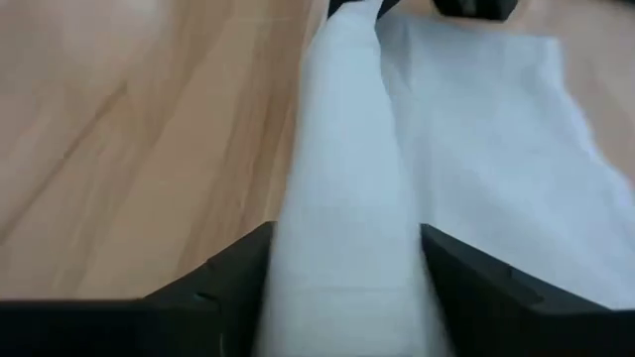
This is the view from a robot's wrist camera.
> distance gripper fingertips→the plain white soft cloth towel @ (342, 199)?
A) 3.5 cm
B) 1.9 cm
B
